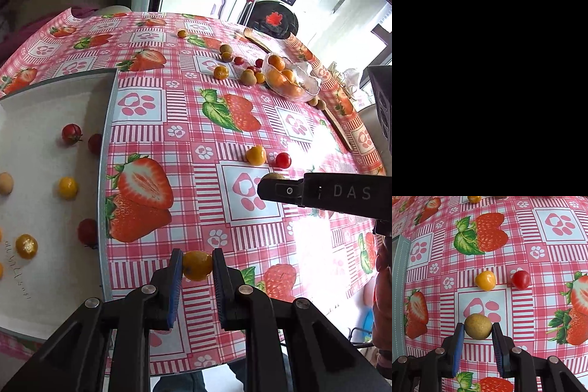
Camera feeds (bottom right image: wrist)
- From the camera, how far is the tray located at (398, 287)?
- 20.0 centimetres
- Find which of the tan longan located at (478, 326) and the yellow tomato located at (486, 281) lies farther from the camera.
- the yellow tomato
- Does a 4 centimetres opening suffice to grasp the tan longan located at (478, 326) across its width? (Y/N)
- Y
- I need the width of the yellow tomato located at (486, 281).
- 2.3 centimetres
- i need the depth for the red cherry tomato located at (520, 279)
- 12.8 centimetres
